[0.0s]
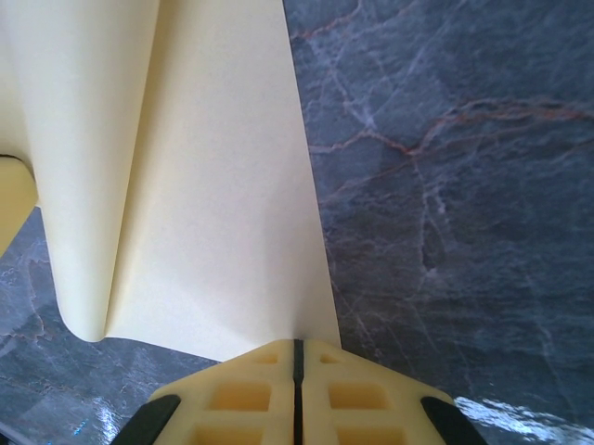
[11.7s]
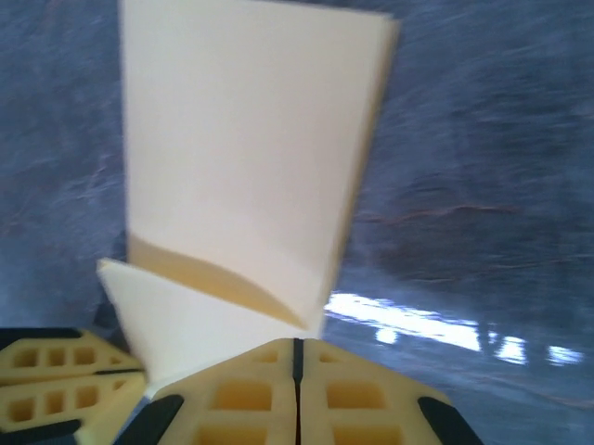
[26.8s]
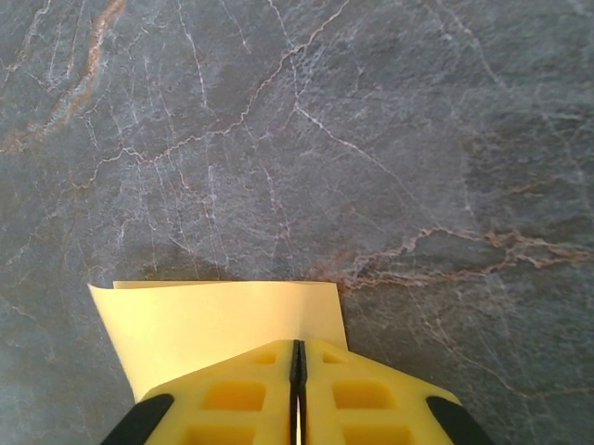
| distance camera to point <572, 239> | 6 centimetres |
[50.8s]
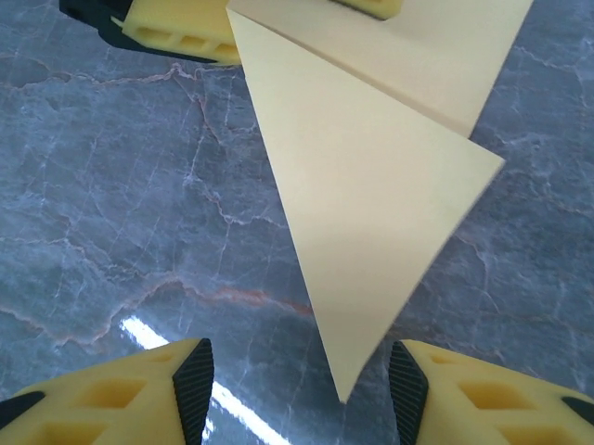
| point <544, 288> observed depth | 12 centimetres |
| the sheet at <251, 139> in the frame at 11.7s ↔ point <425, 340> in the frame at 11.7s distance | 9 centimetres |
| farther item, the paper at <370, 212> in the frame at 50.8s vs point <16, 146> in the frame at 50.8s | point <16, 146> in the frame at 50.8s |
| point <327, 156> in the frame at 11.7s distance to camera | 11 centimetres |
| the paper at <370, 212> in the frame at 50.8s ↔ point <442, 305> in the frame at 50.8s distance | 4 centimetres |
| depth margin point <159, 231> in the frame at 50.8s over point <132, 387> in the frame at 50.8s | 8 centimetres |
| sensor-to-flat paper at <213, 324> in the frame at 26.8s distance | 11 centimetres |
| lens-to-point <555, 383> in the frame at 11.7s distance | 10 centimetres |
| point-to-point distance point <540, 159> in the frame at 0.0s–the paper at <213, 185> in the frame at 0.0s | 6 centimetres |
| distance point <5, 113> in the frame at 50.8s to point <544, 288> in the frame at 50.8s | 25 centimetres |
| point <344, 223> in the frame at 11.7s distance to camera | 11 centimetres |
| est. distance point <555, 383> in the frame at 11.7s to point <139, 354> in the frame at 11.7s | 18 centimetres |
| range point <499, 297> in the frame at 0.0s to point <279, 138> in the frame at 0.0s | 5 centimetres |
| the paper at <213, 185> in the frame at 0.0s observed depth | 8 centimetres |
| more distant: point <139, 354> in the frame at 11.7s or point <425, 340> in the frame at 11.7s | point <139, 354> in the frame at 11.7s |
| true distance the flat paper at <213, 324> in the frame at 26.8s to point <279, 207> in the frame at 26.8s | 4 centimetres |
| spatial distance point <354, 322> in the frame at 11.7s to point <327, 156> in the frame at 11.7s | 6 centimetres |
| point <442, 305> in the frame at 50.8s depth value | 13 centimetres |
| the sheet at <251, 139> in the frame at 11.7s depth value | 12 centimetres |
